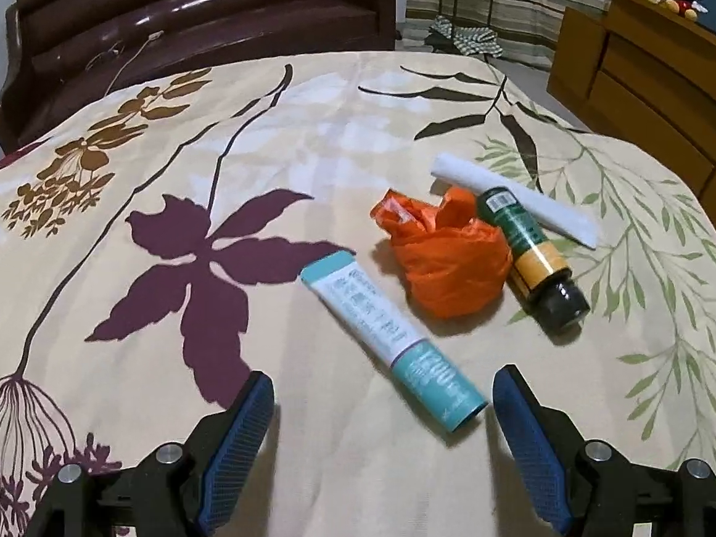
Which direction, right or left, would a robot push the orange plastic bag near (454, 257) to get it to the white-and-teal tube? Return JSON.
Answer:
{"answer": "left"}
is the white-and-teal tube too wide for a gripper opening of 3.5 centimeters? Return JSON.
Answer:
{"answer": false}
